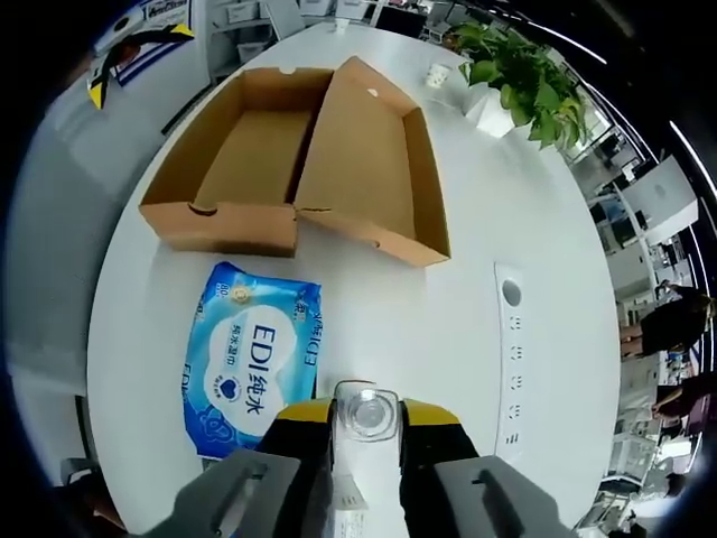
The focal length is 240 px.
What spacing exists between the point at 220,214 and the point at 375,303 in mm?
173

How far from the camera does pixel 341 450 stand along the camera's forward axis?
0.639 feet

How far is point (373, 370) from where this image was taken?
22.7cm

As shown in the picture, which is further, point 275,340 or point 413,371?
point 413,371

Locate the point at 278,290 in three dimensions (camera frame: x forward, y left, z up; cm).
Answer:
(19.3, 7.6, -0.2)

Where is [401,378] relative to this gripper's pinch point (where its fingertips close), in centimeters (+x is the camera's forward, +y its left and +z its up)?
(10.4, -2.4, -3.8)

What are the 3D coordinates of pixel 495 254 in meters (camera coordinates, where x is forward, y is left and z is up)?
(0.315, -0.191, 0.050)

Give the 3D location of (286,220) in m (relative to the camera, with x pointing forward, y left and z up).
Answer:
(0.170, 0.063, 0.052)

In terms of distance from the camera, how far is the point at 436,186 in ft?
0.861

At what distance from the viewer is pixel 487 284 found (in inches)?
11.60

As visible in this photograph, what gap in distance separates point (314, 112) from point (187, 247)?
298mm

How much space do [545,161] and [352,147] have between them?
71.0 cm

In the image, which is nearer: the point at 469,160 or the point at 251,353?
the point at 251,353

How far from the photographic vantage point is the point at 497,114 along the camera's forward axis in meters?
0.380

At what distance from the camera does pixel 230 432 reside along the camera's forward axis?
0.145 meters

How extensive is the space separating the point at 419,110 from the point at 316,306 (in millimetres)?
361

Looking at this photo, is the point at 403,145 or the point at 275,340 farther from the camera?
the point at 403,145

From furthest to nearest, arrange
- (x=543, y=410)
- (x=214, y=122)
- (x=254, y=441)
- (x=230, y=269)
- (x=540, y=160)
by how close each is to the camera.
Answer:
1. (x=540, y=160)
2. (x=543, y=410)
3. (x=214, y=122)
4. (x=230, y=269)
5. (x=254, y=441)

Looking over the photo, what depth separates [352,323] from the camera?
9.30 inches

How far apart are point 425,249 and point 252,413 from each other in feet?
0.672

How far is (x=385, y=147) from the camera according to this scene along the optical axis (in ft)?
0.903

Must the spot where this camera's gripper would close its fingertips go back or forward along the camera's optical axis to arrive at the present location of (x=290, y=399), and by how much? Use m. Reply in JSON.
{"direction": "forward", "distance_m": 0.041}

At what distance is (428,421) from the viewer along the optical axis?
0.079 metres

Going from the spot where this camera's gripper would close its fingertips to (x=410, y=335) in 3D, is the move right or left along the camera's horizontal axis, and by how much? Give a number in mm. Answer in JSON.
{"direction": "right", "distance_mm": 35}

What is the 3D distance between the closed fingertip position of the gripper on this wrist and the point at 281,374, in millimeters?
93

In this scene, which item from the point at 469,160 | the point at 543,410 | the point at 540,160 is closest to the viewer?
the point at 543,410

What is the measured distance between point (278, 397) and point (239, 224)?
145mm
